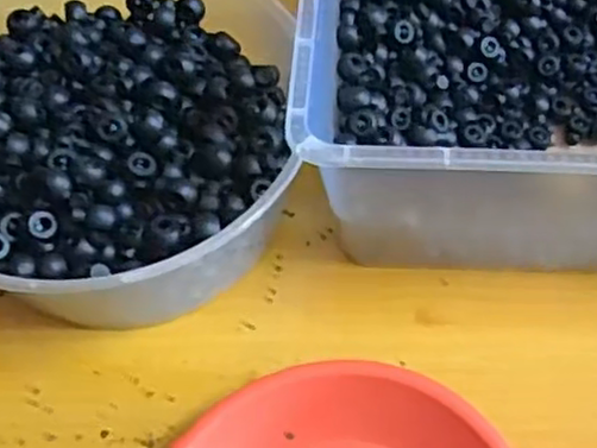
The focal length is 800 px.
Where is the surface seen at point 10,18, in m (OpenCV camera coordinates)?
(-0.166, -0.121, 0.493)

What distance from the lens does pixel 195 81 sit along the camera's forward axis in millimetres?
479

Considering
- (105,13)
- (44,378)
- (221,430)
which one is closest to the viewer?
(221,430)

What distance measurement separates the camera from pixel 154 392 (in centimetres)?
45.5

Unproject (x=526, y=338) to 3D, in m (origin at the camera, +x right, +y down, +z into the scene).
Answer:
(0.131, 0.066, 0.448)

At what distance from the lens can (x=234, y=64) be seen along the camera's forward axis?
1.590 ft

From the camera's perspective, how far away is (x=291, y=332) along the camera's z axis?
18.44 inches

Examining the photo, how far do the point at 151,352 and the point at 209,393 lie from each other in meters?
0.041

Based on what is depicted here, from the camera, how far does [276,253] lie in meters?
0.495

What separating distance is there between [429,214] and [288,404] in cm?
12.9

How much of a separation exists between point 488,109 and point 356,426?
228 millimetres

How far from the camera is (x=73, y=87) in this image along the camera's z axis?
0.471m

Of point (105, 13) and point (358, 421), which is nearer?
point (358, 421)

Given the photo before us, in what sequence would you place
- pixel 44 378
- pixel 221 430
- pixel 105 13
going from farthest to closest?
pixel 105 13 > pixel 44 378 > pixel 221 430

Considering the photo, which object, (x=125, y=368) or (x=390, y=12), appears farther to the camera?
(x=390, y=12)

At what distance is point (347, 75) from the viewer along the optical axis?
0.478 metres

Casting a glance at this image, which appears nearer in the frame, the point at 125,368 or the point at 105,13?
the point at 125,368

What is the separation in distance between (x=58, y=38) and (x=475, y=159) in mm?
270

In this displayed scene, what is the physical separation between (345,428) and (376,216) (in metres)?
0.115

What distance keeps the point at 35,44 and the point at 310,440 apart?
273mm

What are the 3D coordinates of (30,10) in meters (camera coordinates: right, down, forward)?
(-0.156, -0.127, 0.497)

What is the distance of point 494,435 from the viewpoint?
0.397 metres

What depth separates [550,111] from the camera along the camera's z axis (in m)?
0.523
